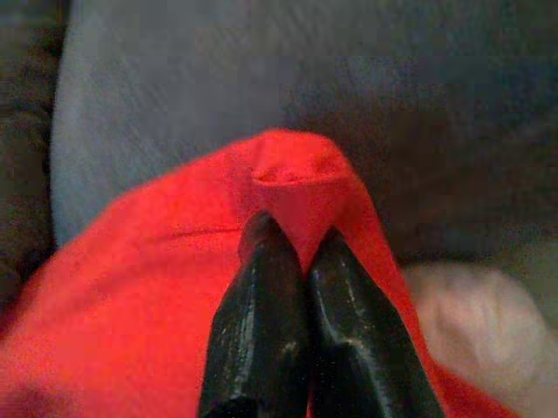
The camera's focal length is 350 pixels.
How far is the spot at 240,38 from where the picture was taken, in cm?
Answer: It's roughly 12.2 centimetres from the lens.
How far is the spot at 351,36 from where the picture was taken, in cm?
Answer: It's roughly 10.2 centimetres from the lens.
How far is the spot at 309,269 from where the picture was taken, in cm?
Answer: It's roughly 7.1 centimetres from the lens.
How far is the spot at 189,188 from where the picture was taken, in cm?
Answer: It's roughly 13.8 centimetres from the lens.
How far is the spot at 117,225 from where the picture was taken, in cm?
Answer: It's roughly 16.3 centimetres from the lens.
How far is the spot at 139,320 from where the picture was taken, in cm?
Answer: It's roughly 12.7 centimetres from the lens.
